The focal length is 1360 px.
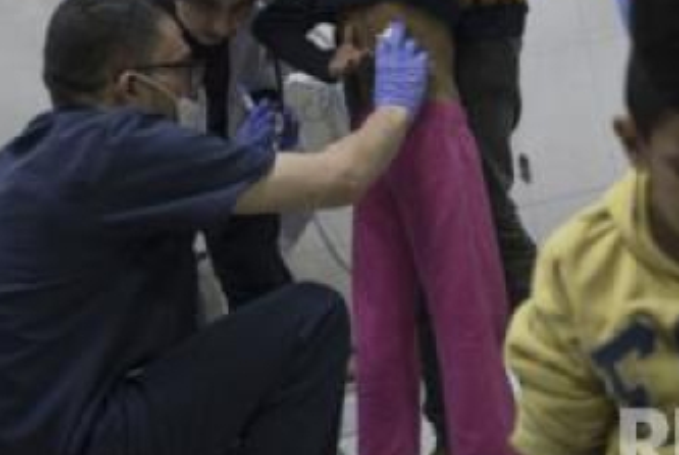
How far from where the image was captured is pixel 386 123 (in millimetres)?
1951

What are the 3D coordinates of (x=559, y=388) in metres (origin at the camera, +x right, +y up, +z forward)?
(0.20, -0.15, 1.22)

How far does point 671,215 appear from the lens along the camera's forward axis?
1.14 meters

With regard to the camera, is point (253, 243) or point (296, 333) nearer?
point (296, 333)

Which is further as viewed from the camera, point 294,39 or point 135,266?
point 294,39

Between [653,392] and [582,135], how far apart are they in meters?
2.28

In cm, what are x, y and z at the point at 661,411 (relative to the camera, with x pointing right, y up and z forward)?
(28, -16, 117)

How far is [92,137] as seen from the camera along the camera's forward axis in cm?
178

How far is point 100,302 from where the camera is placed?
6.10 feet

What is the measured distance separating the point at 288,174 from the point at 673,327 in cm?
81

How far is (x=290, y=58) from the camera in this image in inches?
88.6

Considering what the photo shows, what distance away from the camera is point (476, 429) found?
6.65 ft

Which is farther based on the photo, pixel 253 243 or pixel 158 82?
pixel 253 243

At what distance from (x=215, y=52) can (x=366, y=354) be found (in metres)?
0.62

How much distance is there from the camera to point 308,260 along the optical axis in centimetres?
360

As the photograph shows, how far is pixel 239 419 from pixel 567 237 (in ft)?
2.62

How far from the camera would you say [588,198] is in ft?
11.2

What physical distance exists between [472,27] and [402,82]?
0.73ft

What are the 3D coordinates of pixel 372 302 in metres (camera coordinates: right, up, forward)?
(0.05, -0.12, 2.18)

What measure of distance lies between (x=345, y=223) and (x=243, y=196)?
1.76 metres

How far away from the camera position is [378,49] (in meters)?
2.04
